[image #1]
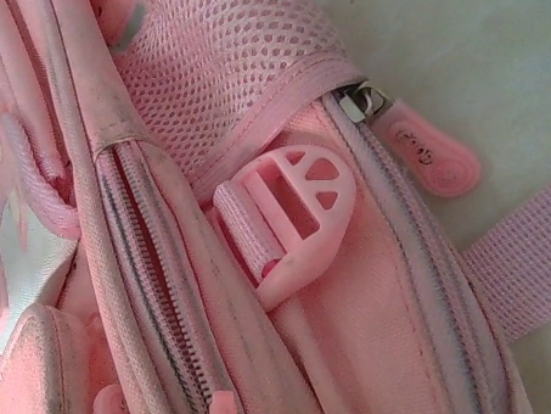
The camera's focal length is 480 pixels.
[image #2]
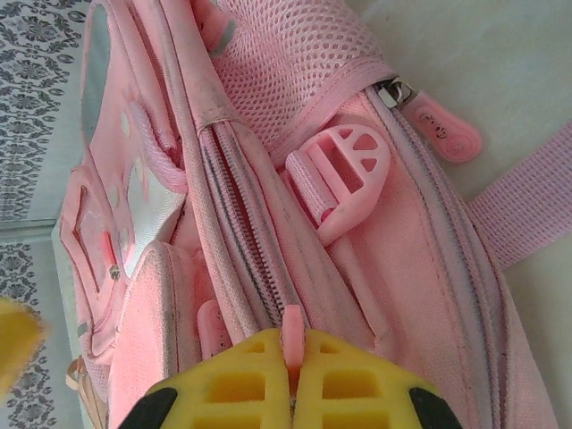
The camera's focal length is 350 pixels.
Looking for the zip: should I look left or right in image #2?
Right.
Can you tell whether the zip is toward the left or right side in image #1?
Right.
